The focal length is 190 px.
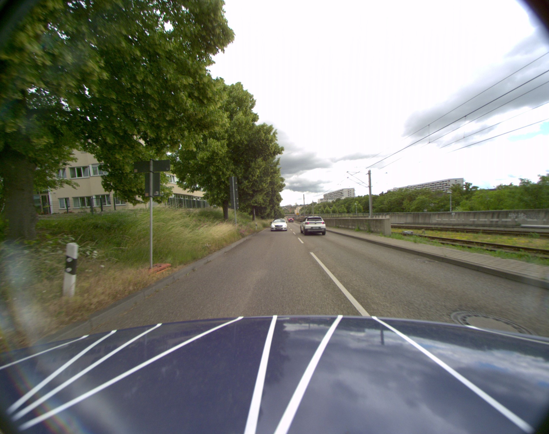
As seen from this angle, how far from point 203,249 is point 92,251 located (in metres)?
3.48

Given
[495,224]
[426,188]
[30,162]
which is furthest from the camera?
[426,188]

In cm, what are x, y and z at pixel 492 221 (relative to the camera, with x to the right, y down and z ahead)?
(1859, 24, 1650)

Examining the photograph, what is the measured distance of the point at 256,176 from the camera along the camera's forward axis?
15325 mm

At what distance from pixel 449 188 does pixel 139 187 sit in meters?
84.8

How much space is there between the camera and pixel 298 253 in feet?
28.7

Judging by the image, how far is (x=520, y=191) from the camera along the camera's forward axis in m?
21.2

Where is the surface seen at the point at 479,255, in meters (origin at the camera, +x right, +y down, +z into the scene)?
(7.65, 1.37, 7.24)

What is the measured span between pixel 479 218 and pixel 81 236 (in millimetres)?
27680

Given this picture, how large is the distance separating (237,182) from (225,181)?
1.89 metres

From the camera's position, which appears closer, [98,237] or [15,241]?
[15,241]

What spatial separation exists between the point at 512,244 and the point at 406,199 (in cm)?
6500

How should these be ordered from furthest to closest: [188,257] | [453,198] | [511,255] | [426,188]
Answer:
[426,188] > [453,198] > [511,255] > [188,257]

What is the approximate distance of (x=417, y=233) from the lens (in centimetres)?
1760

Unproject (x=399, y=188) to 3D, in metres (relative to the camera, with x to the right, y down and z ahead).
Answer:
(49.60, -12.39, 77.10)

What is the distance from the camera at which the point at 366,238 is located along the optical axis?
12.1m

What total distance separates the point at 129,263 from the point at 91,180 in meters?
24.7

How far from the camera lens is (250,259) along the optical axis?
7657 millimetres

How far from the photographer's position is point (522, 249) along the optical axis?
30.1 ft

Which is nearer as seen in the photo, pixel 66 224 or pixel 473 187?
pixel 66 224

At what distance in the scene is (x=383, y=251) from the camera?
8.82 metres

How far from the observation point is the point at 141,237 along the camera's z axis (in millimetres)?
7971
